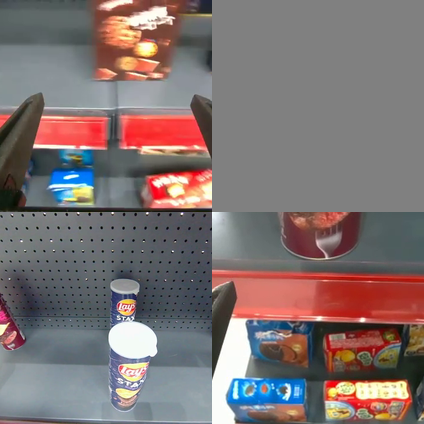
What's the depth of pixel (316,284) in this frame? Use a full sentence.

Pixel (316,284) appears at a camera distance of 190 mm.

Depth of pixel (315,243) from the viewer? Use a full sentence.

Pixel (315,243) lies at roughly 182 mm from the camera.

Depth estimate for pixel (261,336), please. Use a full sentence.

The distance between the camera and pixel (261,336) comes out to 513 mm.

Tell me how far into the scene pixel (310,302) sits, measured from the camera. Use a full sentence.

The distance from the camera to pixel (310,302) is 197 mm.

depth from camera for pixel (286,219)
Use a full sentence.

Pixel (286,219) is at a depth of 179 mm.

Find the depth of pixel (276,416). Use a full sentence.

Looking through the camera, pixel (276,416) is about 455 mm away.

Let me know the depth of pixel (263,339). Use a full sentence.

Seen from the camera, pixel (263,339) lies at a depth of 515 mm.

Estimate how far pixel (310,302) lies from pixel (261,336) in the physical scene. Use a full sentence.

Going straight from pixel (261,336) to pixel (310,302) covers 334 mm.

